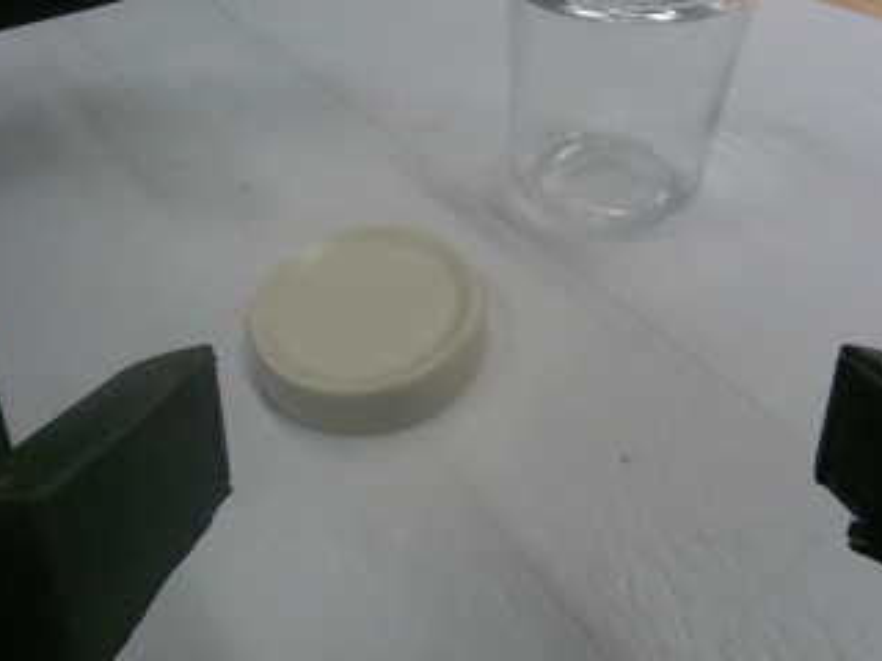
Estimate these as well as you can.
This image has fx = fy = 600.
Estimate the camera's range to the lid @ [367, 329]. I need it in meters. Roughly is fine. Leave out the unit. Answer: 0.20
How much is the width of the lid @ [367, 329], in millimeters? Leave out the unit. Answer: 80
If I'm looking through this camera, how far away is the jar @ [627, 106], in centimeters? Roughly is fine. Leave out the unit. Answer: 22
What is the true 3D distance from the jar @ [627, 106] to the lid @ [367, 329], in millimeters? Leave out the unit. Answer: 125
